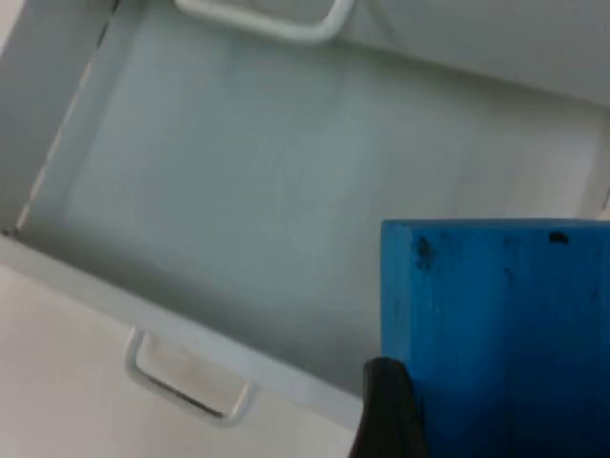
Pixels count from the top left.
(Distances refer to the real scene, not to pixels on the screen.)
Query: Can you measure pixel (x=455, y=90) to pixel (x=510, y=239)? Round it.
Result: About 8 inches
Query: How much deeper does pixel (x=455, y=90) sit in the image than pixel (x=435, y=26)? Round it.
Result: About 3 inches
Query: please estimate depth for pixel (x=492, y=276)
Round it.
Result: About 4 inches
